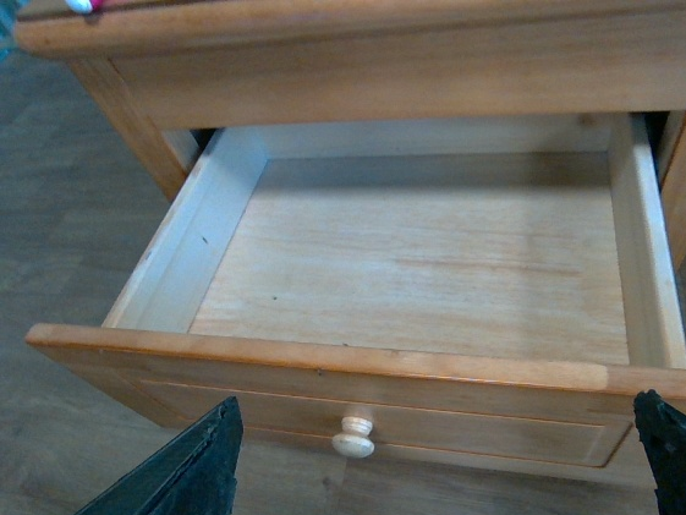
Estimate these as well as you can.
Q: How far must the fingertips go to be at the drawer located at <404, 262> (cm)?
A: 30.8 centimeters
Q: For alignment with the round knob located at <352, 436>, how much vertical motion in the tool frame does the gripper need (cm)?
A: down by 13.8 centimeters
Q: Which side would I find the round knob located at <352, 436> on relative to my fingers, left or right?
A: left
Q: Estimate the camera's range to the round knob located at <352, 436>. (Unit: cm)
A: 27.9 centimeters
